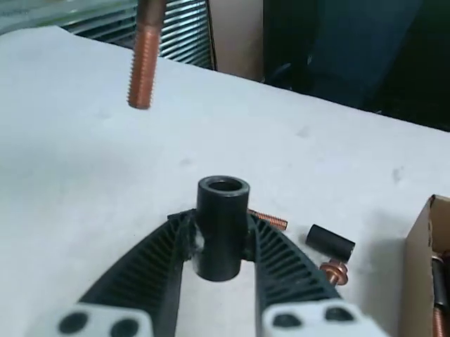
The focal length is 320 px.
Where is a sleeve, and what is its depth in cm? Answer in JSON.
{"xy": [222, 199], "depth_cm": 11.7}
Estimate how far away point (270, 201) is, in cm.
29.4
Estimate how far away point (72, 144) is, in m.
0.34
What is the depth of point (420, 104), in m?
0.64
